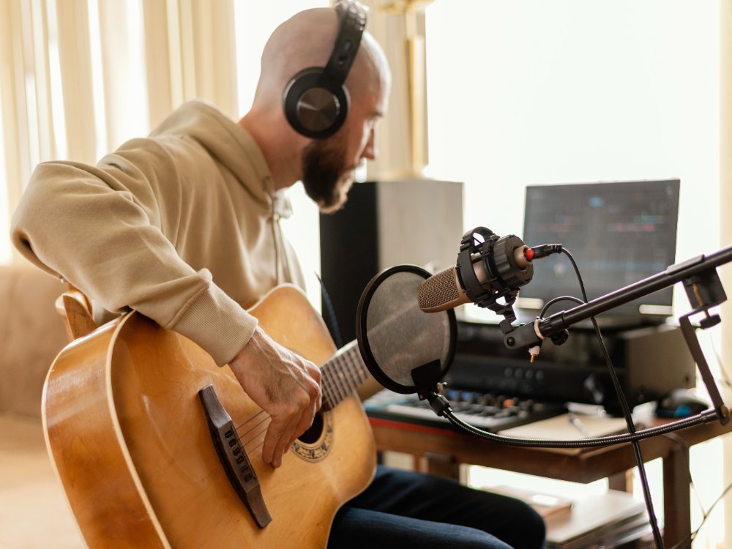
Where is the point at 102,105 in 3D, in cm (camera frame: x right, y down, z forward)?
(-93, -60, 267)

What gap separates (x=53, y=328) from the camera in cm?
208

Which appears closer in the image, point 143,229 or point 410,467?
point 143,229

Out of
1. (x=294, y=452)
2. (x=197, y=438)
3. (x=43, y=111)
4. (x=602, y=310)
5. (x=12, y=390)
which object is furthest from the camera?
(x=43, y=111)

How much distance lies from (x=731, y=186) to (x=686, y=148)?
18 centimetres

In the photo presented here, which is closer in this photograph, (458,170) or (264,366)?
(264,366)

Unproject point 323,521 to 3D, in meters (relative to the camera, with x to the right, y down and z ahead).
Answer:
(-0.07, 0.39, 1.21)

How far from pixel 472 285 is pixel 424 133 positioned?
65.0 inches

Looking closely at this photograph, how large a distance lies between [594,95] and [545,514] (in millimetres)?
1088

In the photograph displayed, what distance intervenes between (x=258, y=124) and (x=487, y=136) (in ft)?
2.97

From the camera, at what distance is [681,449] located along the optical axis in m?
1.43

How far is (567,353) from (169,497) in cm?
92

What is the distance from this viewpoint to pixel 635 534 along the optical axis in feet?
5.26

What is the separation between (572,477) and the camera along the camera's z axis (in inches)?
52.3

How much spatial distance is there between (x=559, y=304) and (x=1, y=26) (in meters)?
2.42

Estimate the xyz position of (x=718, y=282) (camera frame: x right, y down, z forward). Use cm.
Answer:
(31, 1, 66)

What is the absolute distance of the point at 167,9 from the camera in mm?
2461

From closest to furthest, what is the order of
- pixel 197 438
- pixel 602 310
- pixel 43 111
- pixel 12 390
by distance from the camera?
pixel 602 310, pixel 197 438, pixel 12 390, pixel 43 111

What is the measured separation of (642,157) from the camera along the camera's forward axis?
1.96m

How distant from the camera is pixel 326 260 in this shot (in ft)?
6.78

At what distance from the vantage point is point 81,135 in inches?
107

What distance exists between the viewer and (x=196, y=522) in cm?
96

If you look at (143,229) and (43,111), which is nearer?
(143,229)
